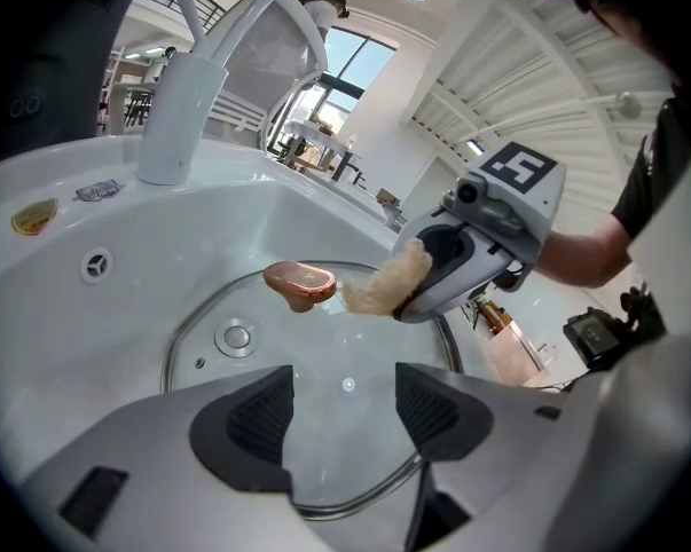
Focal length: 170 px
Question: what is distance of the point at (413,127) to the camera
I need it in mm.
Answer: 3108 millimetres.

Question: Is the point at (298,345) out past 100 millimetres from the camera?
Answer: Yes.

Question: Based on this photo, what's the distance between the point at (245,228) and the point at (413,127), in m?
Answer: 4.734 metres.

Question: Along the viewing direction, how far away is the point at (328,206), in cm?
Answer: 30.7 centimetres.

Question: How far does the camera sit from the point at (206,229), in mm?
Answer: 168 millimetres.

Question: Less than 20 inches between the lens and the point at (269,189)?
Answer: Yes.

